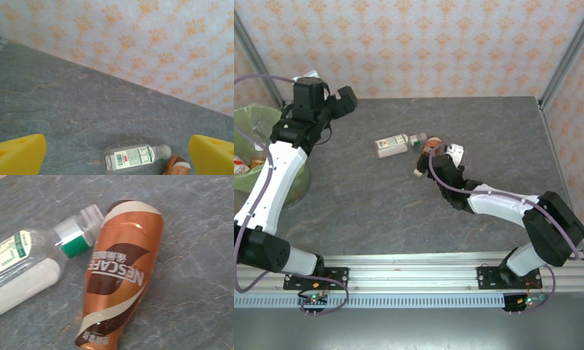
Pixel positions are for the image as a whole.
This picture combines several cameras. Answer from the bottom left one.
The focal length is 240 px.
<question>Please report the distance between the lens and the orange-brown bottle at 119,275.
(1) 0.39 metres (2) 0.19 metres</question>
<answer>2</answer>
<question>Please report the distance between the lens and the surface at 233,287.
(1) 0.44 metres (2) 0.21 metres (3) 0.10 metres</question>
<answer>2</answer>
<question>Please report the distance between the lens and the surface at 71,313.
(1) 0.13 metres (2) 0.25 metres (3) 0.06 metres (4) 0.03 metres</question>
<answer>2</answer>
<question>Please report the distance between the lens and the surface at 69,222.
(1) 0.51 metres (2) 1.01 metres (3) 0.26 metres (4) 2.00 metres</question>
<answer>3</answer>
